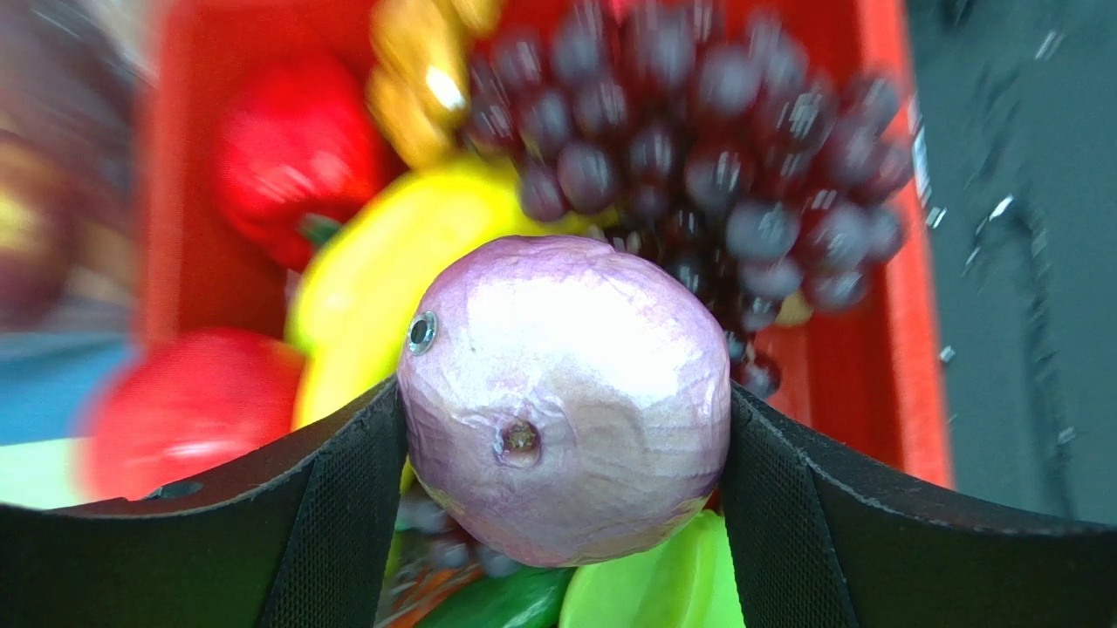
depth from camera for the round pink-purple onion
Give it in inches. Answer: 4.7 in
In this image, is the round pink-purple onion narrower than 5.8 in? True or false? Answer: True
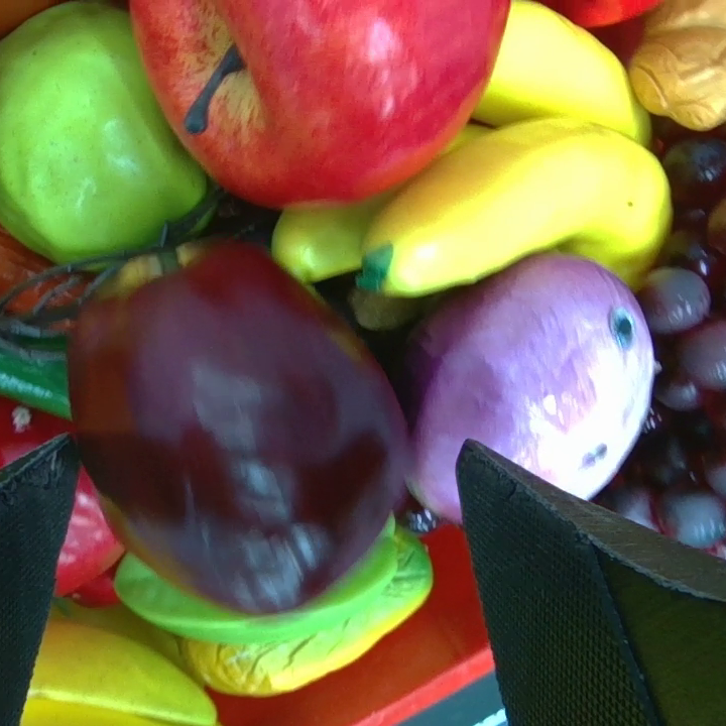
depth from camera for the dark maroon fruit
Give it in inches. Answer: 4.9 in
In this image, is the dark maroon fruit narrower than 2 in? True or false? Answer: False
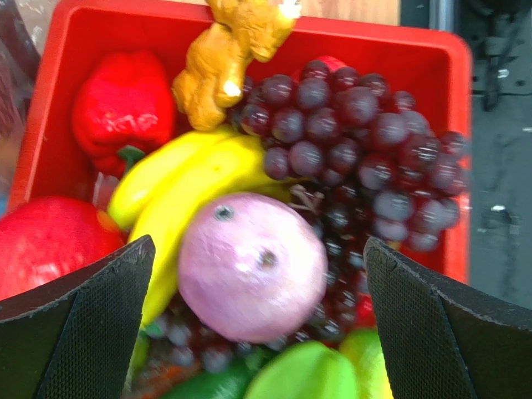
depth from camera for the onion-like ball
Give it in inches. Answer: 6.8 in
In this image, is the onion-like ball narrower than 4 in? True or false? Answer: True
